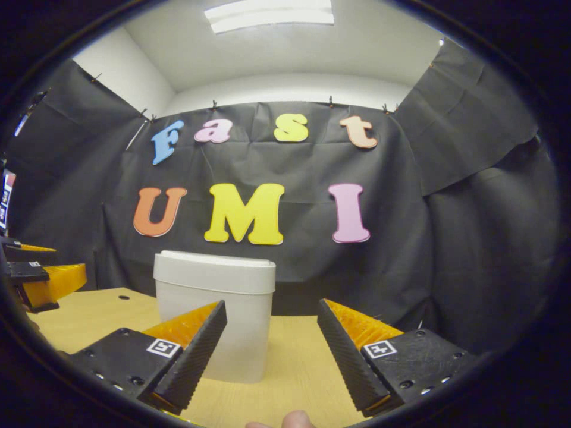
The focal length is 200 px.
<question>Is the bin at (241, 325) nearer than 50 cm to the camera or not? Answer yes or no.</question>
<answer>Yes</answer>
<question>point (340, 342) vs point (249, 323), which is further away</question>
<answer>Point (249, 323)</answer>
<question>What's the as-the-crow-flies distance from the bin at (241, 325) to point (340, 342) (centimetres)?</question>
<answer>19.4 cm</answer>
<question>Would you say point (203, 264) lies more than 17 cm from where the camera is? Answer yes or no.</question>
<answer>Yes</answer>
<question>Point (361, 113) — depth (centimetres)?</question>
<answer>93.9 cm</answer>
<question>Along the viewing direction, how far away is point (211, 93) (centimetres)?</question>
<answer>146.7 cm</answer>
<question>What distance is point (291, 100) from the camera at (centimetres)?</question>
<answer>105.5 cm</answer>
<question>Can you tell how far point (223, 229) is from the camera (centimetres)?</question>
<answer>79.7 cm</answer>
